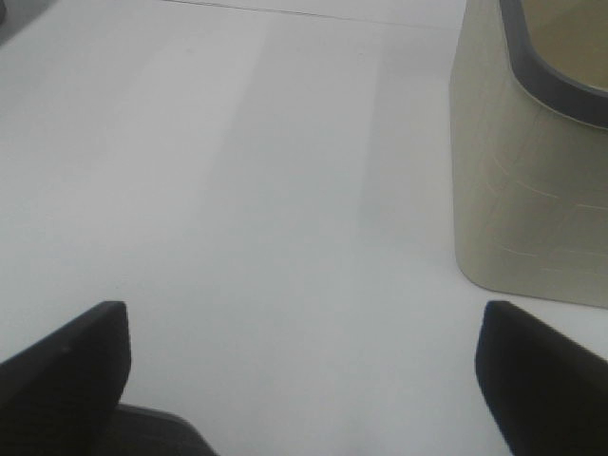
[request] I need to know which is nearer the camera, the surface at (89, 331) or the beige bin near (532, 161).
[reply] It looks like the surface at (89, 331) is nearer.
[request] Report the depth value at the surface at (492, 89).
[reply] The depth is 0.339 meters.
[request] What is the depth value of the surface at (221, 112)?
[reply] 0.545 meters or so.
[request] Does the camera see the surface at (427, 428) at a greater distance than the surface at (330, 169)? (Y/N)
[reply] N.
[request] What's the camera's distance to the surface at (36, 272)?
[reply] That's 0.407 meters.
[request] Estimate depth: the surface at (196, 252).
[reply] Its depth is about 0.422 meters.
